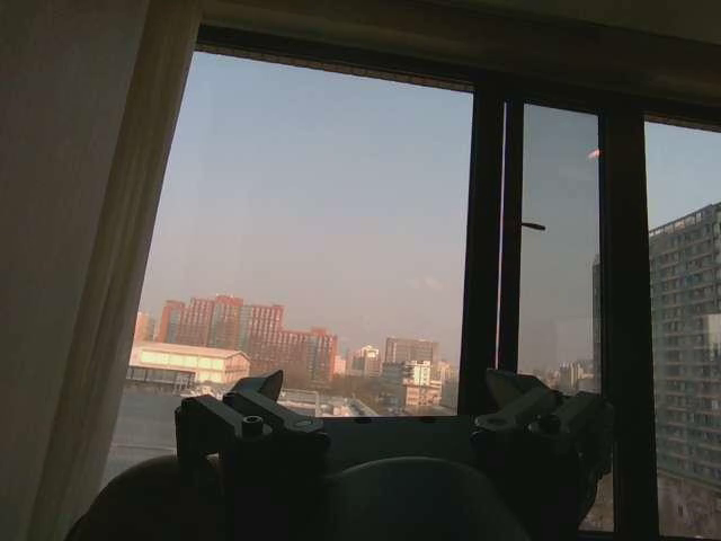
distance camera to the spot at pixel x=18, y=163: 23.8 in
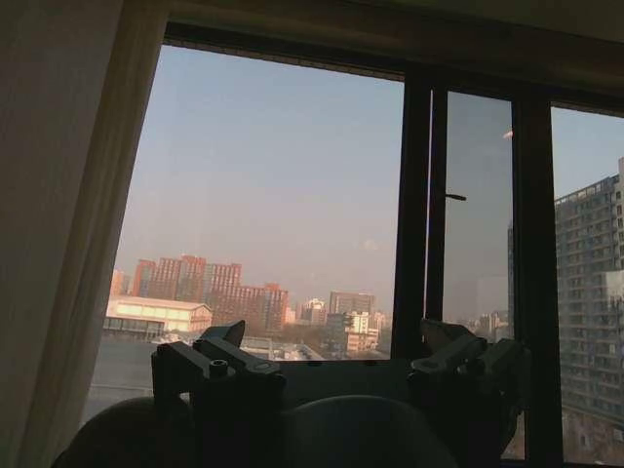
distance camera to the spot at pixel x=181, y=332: 44.7 in
